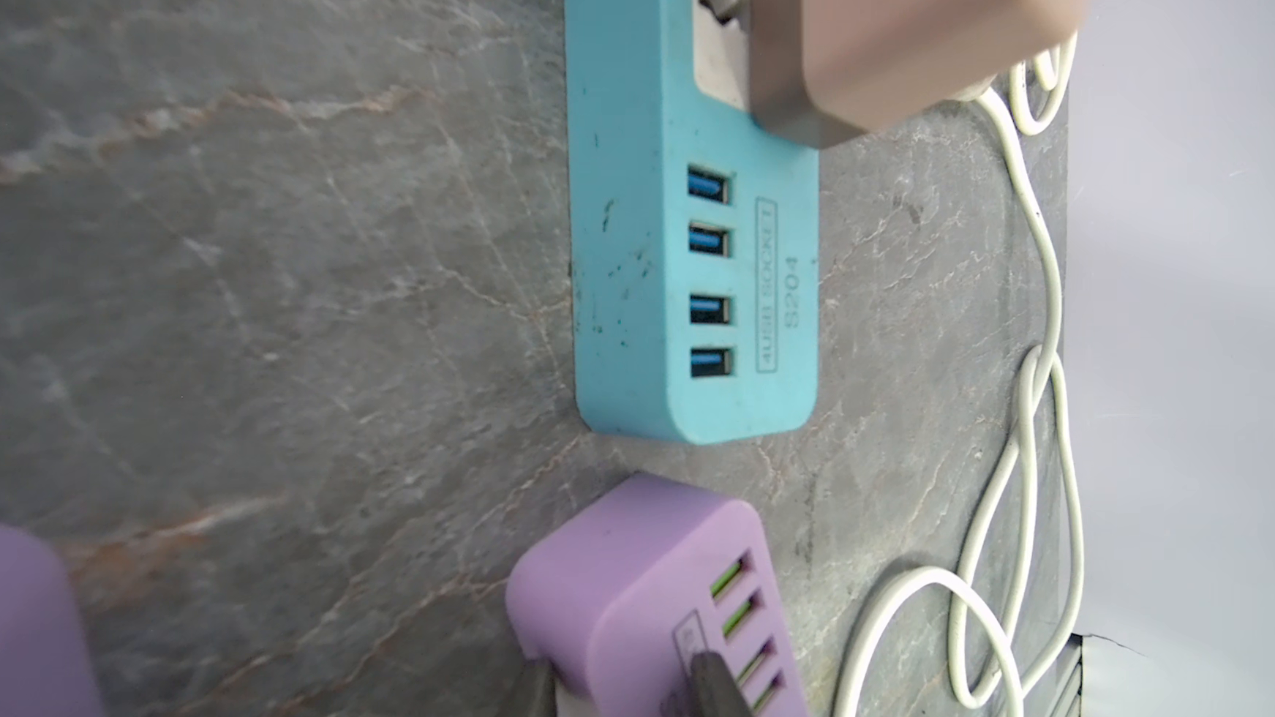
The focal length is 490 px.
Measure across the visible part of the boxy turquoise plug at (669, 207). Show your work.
Actual size ≈ 5.5 cm
Edge pixels: (571, 211), (817, 203)
Size in the image = sqrt((817 - 571)^2 + (211 - 203)^2) = 246 px
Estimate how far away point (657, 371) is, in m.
0.091
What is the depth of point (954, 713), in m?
0.266
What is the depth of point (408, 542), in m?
0.093
